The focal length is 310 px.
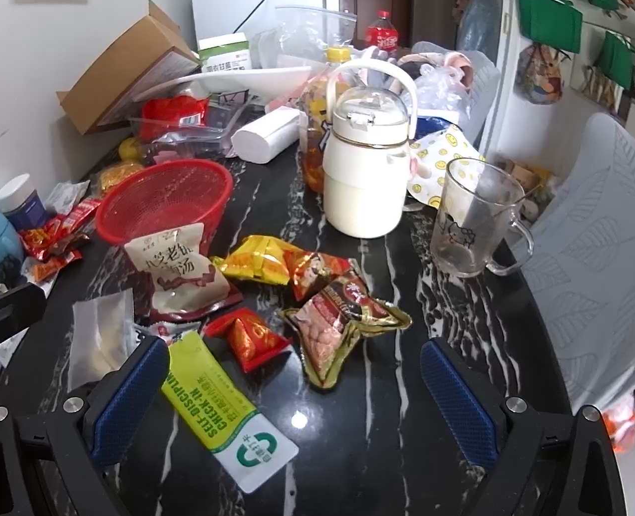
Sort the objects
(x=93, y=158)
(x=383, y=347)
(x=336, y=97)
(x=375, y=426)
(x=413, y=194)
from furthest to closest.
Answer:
1. (x=93, y=158)
2. (x=413, y=194)
3. (x=336, y=97)
4. (x=383, y=347)
5. (x=375, y=426)

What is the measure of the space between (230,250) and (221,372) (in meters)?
0.168

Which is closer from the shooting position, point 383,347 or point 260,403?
point 260,403

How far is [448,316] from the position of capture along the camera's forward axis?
0.285m

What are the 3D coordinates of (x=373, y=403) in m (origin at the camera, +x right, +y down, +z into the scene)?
(0.046, 0.117, 0.225)

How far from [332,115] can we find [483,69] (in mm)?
400

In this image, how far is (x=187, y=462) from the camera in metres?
0.181

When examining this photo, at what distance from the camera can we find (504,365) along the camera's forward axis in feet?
0.795

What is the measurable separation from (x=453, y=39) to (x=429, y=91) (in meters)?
2.649

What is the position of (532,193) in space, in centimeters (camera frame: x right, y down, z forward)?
(137.3, -38.9, 156.9)

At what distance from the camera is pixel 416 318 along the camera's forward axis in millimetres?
284

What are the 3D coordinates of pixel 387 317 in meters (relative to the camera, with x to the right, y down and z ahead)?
(0.053, 0.045, 0.226)

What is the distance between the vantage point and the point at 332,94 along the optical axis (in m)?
0.286

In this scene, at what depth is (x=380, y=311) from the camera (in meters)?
0.228

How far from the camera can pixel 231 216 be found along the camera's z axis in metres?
0.393

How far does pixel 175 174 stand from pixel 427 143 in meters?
0.380

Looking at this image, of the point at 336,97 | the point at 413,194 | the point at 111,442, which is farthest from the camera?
the point at 413,194

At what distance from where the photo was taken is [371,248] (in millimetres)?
352

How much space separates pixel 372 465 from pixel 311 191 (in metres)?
0.355

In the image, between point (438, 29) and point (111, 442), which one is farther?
point (438, 29)

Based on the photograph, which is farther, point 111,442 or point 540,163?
point 540,163

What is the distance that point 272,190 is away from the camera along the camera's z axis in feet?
1.434

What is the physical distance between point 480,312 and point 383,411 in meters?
0.150
